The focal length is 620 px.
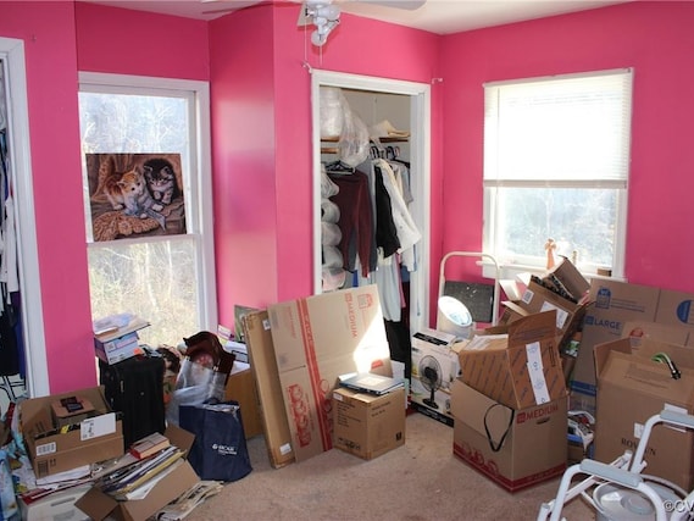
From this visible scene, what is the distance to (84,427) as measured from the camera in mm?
2750

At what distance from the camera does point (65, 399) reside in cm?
297

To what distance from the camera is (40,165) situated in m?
2.86

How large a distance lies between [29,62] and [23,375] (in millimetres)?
1527

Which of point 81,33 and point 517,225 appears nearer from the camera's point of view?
point 81,33

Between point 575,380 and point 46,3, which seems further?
point 575,380

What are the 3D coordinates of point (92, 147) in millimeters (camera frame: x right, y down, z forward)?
(-1465, -652, 3590)

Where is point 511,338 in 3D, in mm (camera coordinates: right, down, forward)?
(773, 366, 2925)

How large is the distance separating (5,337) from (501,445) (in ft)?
8.15

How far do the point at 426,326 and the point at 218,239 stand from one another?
5.15 feet

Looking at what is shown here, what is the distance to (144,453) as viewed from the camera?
289 cm

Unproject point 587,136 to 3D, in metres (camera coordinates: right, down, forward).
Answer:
(1.41, -0.73, 3.66)

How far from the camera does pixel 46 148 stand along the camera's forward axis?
2.87 meters

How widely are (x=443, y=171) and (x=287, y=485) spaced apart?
2.39 metres

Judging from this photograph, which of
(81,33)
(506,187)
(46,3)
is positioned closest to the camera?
(46,3)

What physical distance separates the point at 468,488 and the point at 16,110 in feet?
8.96

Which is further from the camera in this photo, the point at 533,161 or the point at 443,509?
the point at 533,161

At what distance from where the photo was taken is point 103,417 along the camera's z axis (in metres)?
2.81

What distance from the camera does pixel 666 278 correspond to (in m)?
3.45

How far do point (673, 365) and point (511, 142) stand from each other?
1.78 meters

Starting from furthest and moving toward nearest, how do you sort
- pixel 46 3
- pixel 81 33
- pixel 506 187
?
1. pixel 506 187
2. pixel 81 33
3. pixel 46 3

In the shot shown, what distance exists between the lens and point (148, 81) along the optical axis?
370 centimetres

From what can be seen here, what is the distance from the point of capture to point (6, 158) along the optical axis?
2.90 metres
